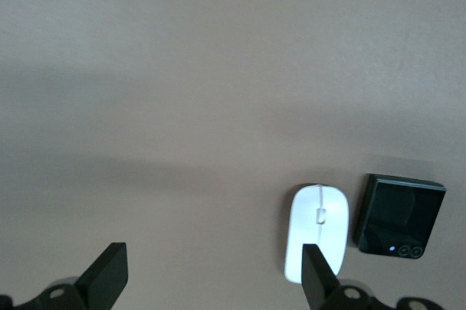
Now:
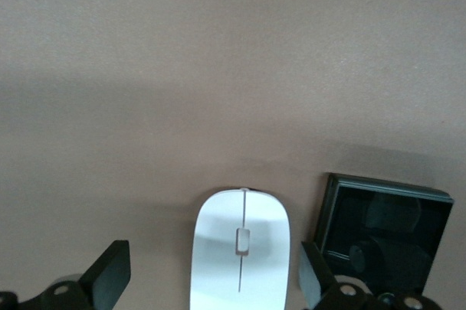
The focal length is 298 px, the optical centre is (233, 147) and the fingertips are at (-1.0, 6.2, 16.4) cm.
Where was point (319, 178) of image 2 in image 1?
[363, 177]
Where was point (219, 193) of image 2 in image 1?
[305, 187]
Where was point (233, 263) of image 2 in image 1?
[314, 229]
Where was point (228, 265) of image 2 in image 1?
[311, 229]
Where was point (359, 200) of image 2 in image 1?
[389, 190]
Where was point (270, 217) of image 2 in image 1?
[337, 201]
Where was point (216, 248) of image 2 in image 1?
[304, 219]
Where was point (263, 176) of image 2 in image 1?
[329, 176]
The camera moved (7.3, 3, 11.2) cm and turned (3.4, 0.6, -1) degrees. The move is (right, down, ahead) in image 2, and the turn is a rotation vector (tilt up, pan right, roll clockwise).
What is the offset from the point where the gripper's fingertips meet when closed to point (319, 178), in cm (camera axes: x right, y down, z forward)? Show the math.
Match in image 1: (363, 177)
Lens distortion: small
Corrected for the turn = (363, 177) rotated by (-3.4, -0.6, 1) degrees = (360, 197)
Disparity in x = 360 - 319 = 41 px
Pixels from centre = 360 - 233 = 127 px
Depth = (focal length × move right - pixels from centre × move ahead) / disparity = (298 × 7.3 - 127 × 11.2) / 41 = (2175.4 - 1422.4) / 41 = 753 / 41 = 18.4 cm
Right of the camera = (x - centre x) × depth / focal length = (319 - 233) × 18.4 / 298 = 5.3 cm
Down from the camera = (y - centre y) × depth / focal length = (178 - 147) × 18.4 / 298 = 1.9 cm
Offset = (right, down, depth) - fingertips = (5.3, 1.9, 18.4) - (-1.0, 6.2, 16.4) = (6.3, -4.3, 2.0) cm
Would closing now pinch that exact spot? no
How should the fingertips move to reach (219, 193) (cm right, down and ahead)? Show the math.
Match in image 1: (305, 187)
Lens distortion: small
Corrected for the turn = (305, 187) rotated by (-3.4, -0.6, 1) degrees = (302, 206)
Disparity in x = 302 - 219 = 83 px
Pixels from centre = 302 - 233 = 69 px
Depth = (focal length × move right - pixels from centre × move ahead) / disparity = (298 × 7.3 - 69 × 11.2) / 83 = (2175.4 - 772.8) / 83 = 1402.6 / 83 = 16.9 cm
Right of the camera = (x - centre x) × depth / focal length = (219 - 233) × 16.9 / 298 = -0.8 cm
Down from the camera = (y - centre y) × depth / focal length = (193 - 147) × 16.9 / 298 = 2.6 cm
Offset = (right, down, depth) - fingertips = (-0.8, 2.6, 16.9) - (-1.0, 6.2, 16.4) = (0.2, -3.6, 0.5) cm
Would closing now pinch that exact spot? no
